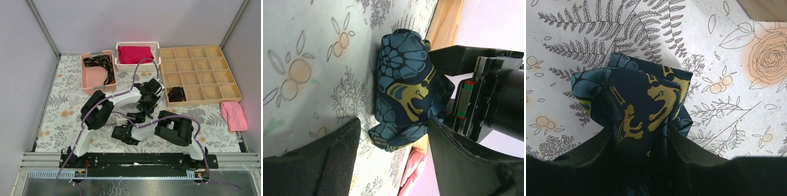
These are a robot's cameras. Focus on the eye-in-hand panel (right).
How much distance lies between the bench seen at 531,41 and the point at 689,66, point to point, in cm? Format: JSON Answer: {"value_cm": 11.6}
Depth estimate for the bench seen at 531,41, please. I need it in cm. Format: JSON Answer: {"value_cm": 11.8}
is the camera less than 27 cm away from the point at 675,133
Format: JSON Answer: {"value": true}
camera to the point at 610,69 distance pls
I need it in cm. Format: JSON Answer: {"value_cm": 9.9}
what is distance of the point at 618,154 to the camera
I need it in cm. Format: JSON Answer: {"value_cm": 10.2}
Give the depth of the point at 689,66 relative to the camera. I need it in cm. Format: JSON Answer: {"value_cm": 13.7}
